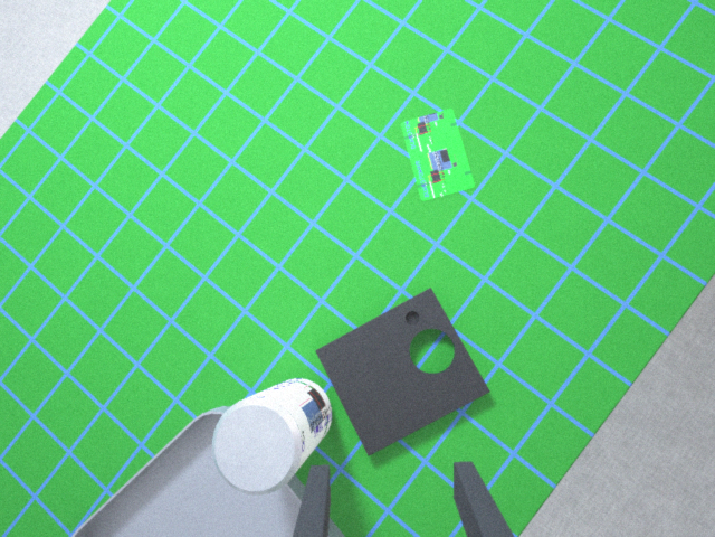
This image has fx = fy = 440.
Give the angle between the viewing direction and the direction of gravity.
approximately 10 deg

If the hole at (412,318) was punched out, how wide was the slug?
approximately 0.5 in

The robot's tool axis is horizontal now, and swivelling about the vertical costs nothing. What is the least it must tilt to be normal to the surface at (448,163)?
approximately 90 deg

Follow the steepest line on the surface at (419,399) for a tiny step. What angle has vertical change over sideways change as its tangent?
approximately 0 deg

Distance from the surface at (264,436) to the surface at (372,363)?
approximately 5.3 in

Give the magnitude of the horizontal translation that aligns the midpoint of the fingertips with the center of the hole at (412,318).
approximately 2.1 in

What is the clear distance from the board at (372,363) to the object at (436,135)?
approximately 3.4 in

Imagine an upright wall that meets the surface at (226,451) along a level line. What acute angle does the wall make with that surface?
approximately 90 deg

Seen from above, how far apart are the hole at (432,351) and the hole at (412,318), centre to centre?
approximately 1.4 in

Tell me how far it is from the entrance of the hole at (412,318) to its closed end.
approximately 0.2 in

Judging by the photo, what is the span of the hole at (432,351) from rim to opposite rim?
approximately 1.7 in

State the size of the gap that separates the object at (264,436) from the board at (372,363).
approximately 0.4 in

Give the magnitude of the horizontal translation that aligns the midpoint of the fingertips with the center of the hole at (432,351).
approximately 1.3 in

